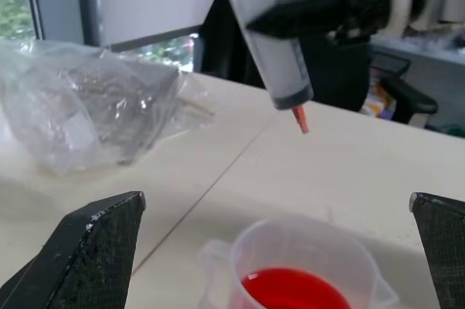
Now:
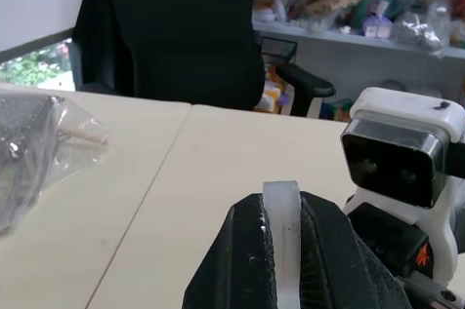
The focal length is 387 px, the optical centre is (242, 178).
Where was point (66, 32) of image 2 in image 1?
[194, 28]
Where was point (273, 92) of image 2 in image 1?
[375, 106]
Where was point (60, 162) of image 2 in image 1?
[175, 121]
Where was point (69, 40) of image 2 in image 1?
[196, 35]
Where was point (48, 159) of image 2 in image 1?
[166, 117]
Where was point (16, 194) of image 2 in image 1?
[139, 139]
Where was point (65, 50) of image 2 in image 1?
[191, 44]
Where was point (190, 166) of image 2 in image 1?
[279, 143]
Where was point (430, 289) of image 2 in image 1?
hidden
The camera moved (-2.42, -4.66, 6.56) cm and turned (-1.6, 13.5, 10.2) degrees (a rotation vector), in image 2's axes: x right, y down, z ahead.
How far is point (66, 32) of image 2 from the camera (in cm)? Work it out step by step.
Match in image 1: (194, 28)
Lens distortion: small
With the camera's turn undone = (194, 28) rotated by (1.6, -13.5, -10.2) degrees = (66, 25)
Parallax in y = 25 - 32 = -7 px, too small to triangulate
Estimated depth ~ 118.0 cm
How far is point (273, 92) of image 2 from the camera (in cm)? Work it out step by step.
Match in image 1: (375, 106)
Lens distortion: small
With the camera's turn undone = (375, 106) rotated by (1.6, -13.5, -10.2) degrees = (265, 85)
Parallax in x = 265 - 273 = -8 px, too small to triangulate
Estimated depth ~ 156.4 cm
